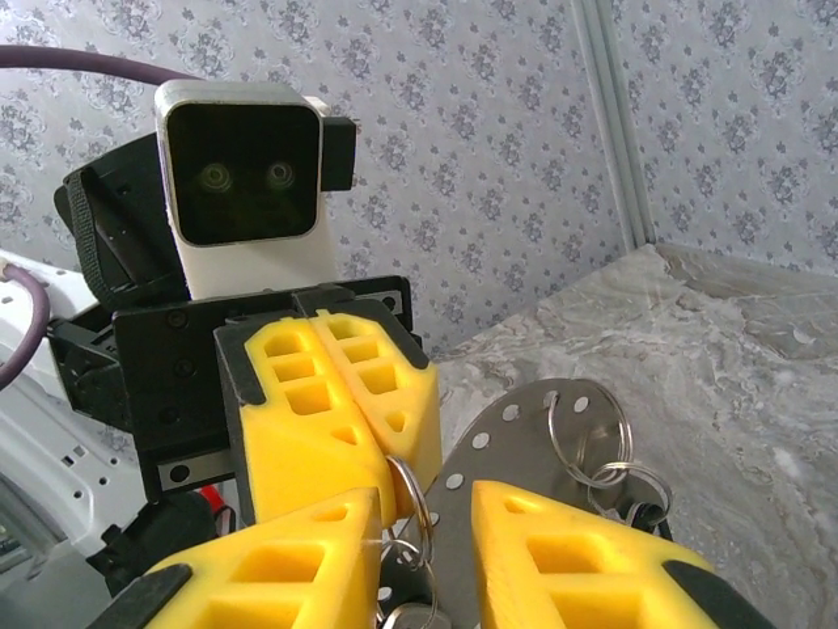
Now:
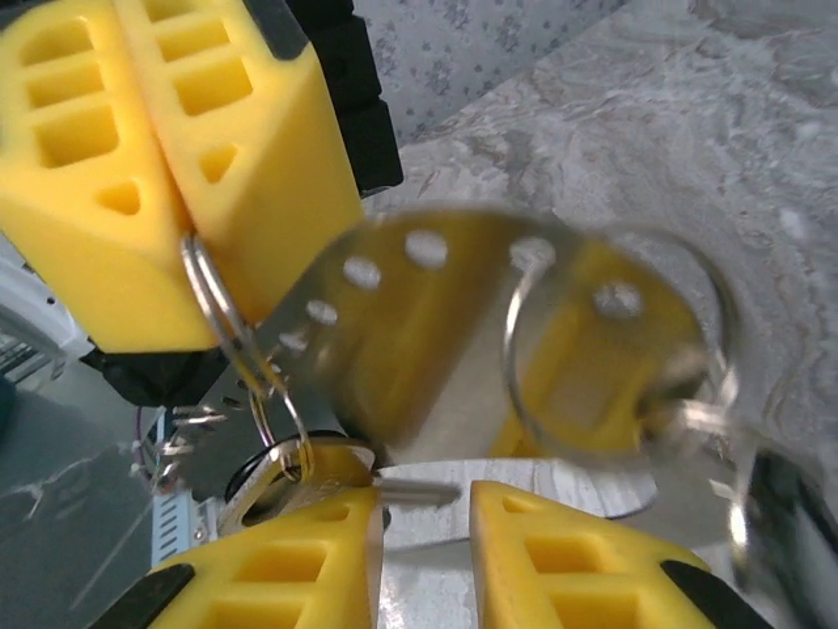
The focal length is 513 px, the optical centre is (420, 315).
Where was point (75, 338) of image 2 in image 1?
[89, 535]
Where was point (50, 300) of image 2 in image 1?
[77, 494]
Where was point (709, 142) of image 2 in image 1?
[698, 381]
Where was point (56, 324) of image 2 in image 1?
[76, 519]
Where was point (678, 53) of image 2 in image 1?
[661, 304]
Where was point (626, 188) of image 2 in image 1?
[628, 418]
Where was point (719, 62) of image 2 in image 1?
[697, 314]
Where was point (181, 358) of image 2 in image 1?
hidden
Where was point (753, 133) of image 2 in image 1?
[736, 376]
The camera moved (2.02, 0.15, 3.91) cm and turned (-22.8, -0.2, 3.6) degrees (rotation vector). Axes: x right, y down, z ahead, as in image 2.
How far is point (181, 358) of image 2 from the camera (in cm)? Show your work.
In image 1: hidden, so can't triangulate
Estimated depth ~ 43.3 cm
